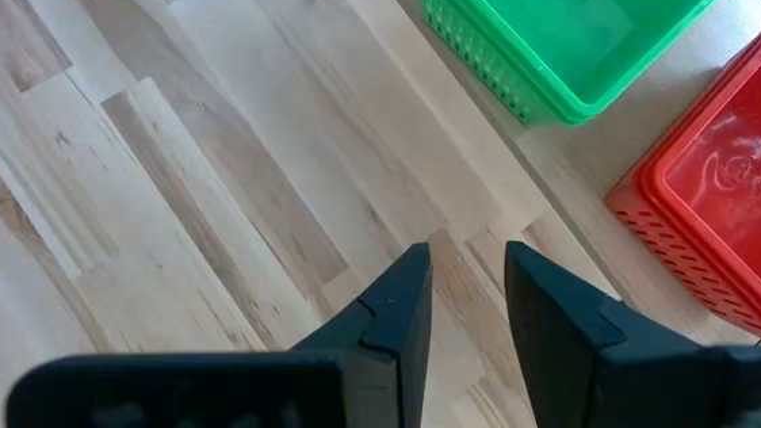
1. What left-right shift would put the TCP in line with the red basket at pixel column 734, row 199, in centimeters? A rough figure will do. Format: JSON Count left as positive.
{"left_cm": -16}
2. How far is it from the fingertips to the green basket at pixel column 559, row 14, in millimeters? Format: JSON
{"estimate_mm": 198}
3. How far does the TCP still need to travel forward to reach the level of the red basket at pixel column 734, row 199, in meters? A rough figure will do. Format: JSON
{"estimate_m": 0.13}
